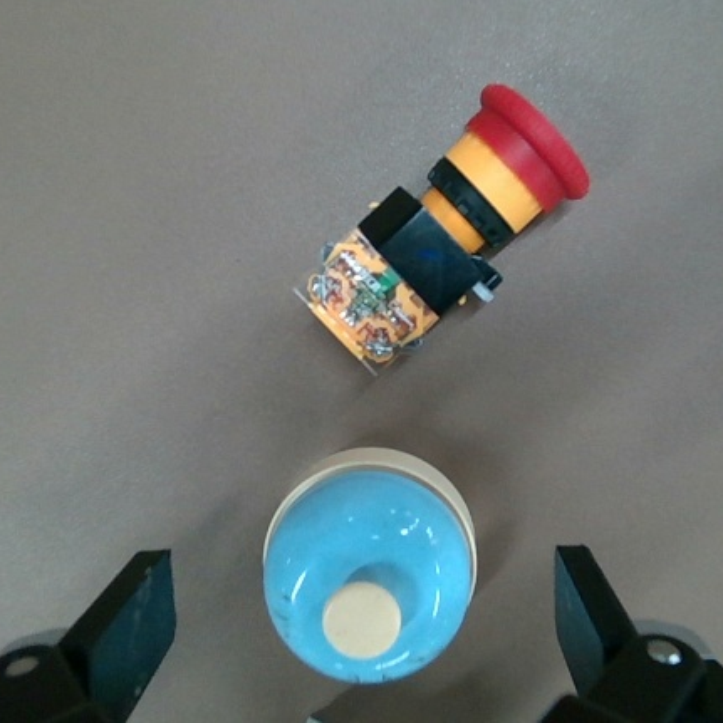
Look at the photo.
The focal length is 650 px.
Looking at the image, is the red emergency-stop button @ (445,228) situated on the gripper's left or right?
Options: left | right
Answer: right
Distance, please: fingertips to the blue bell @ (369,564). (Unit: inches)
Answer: 0.3 in.
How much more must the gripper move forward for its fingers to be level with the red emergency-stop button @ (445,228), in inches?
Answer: 0.5 in.
